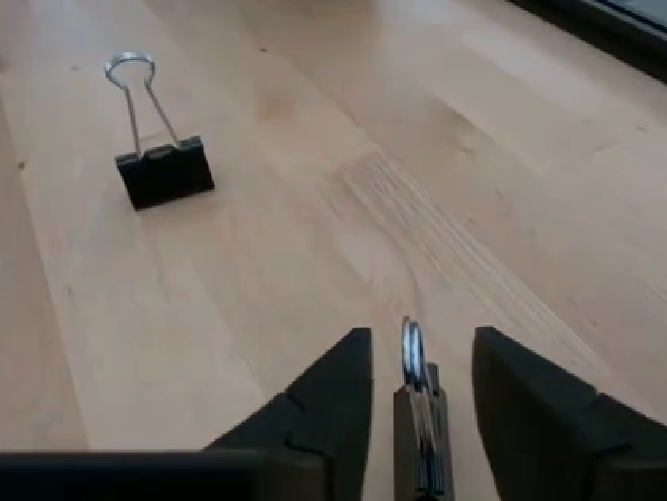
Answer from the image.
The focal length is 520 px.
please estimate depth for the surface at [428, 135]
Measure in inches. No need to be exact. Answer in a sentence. The surface at [428, 135] lies at roughly 9 inches from the camera.
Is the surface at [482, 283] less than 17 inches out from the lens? Yep
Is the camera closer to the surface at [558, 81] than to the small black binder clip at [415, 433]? Nope
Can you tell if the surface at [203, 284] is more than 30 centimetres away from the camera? Nope
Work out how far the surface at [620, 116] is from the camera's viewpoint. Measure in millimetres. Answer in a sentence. The camera is separated from the surface at [620, 116] by 239 millimetres.
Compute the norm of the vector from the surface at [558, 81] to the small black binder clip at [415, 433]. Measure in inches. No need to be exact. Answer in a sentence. The real-world distance between the surface at [558, 81] and the small black binder clip at [415, 433] is approximately 8 inches.
